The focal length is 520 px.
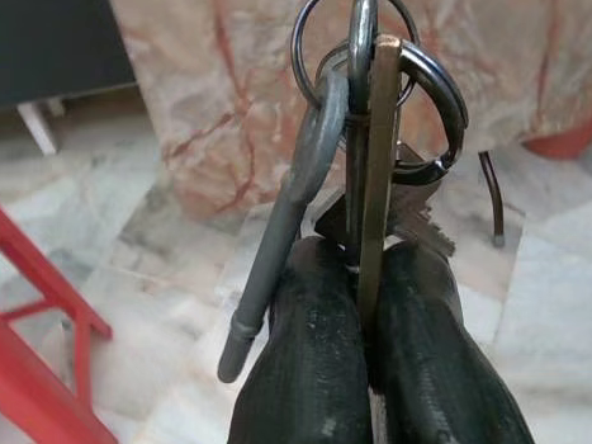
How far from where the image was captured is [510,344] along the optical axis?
0.941m

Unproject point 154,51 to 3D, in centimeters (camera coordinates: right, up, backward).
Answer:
(-20.3, 24.4, -76.4)

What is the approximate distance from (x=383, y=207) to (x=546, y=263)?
113.7 cm

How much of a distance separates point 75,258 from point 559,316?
1.080 metres

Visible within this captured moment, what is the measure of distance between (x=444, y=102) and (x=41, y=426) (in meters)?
0.820

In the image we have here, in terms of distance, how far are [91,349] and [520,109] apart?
96.6 cm

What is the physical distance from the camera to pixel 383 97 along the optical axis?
71mm

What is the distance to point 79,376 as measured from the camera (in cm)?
85.9

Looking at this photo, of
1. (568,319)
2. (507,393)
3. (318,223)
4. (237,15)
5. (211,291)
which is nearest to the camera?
(507,393)

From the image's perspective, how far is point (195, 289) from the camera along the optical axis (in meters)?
1.135

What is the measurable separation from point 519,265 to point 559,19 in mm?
485

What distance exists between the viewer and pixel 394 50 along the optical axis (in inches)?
2.77

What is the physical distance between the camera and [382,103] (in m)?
0.071

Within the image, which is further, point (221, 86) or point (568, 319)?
point (568, 319)

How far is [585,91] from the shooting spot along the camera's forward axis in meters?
0.997

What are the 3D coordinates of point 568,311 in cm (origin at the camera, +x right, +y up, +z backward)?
(53.5, -17.5, -97.9)

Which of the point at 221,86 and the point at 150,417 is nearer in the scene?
the point at 221,86

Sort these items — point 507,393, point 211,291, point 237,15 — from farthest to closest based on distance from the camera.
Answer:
point 211,291, point 237,15, point 507,393

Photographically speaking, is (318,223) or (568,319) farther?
(568,319)

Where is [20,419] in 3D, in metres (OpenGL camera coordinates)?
(-0.382, -0.274, -0.719)

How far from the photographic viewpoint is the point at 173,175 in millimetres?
886

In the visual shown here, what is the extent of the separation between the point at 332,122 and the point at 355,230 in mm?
17

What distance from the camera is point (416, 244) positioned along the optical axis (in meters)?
0.088
